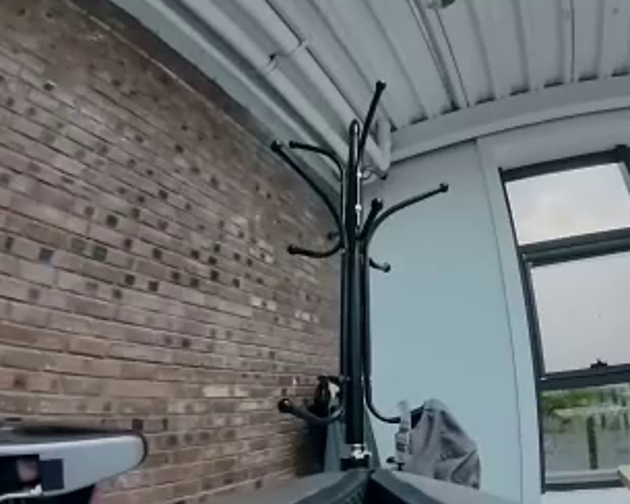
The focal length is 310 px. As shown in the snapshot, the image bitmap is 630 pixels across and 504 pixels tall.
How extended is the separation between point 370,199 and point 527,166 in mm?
1185

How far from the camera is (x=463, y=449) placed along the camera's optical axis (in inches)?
15.03

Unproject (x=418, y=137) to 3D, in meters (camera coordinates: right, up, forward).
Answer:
(0.700, 0.830, 2.115)

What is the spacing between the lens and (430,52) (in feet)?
5.485

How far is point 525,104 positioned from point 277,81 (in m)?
1.531

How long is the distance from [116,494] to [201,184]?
119.2cm

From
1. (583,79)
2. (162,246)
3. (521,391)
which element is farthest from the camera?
(583,79)

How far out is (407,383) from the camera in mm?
1668

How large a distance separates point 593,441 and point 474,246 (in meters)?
1.444

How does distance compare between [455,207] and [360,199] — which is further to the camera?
[455,207]

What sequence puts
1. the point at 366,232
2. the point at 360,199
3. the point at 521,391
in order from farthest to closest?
the point at 521,391 → the point at 360,199 → the point at 366,232

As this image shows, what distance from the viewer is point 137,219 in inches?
42.83

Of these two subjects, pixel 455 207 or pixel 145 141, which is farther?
pixel 455 207

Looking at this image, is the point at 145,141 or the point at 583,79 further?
the point at 583,79

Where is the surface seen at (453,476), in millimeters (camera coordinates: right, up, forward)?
(199, -331, 357)

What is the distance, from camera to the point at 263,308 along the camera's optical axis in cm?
148.0

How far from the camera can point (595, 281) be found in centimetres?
147.0

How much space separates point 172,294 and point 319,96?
1273 mm

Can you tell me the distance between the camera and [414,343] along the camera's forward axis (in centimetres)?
173.3

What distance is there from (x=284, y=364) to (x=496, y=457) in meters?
1.242

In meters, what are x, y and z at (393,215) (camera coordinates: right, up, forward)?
(0.538, 0.261, 2.143)

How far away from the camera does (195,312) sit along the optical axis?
1.182m

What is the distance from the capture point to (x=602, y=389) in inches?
49.62
